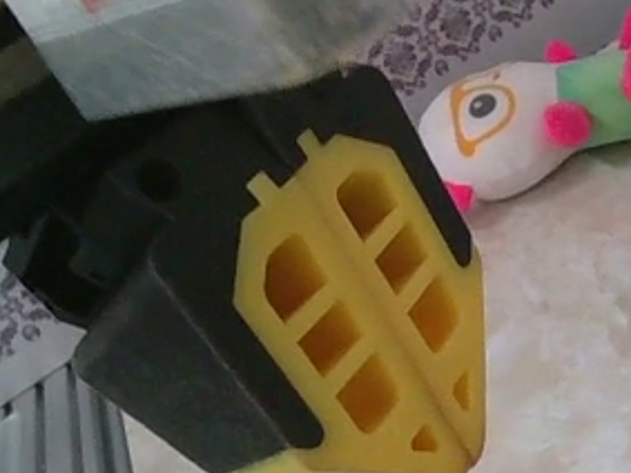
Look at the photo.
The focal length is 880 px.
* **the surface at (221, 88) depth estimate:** 8.6 cm
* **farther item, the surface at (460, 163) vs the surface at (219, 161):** the surface at (460, 163)
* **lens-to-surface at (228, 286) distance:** 12.2 cm
